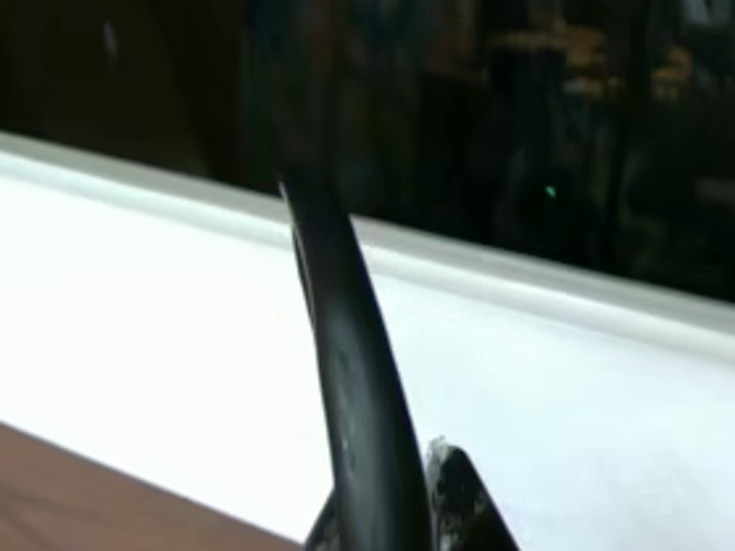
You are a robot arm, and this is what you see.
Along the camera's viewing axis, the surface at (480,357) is 0.767 m out.
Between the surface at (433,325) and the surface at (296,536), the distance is 0.347 m.
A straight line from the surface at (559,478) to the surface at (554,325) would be 0.156 m long.
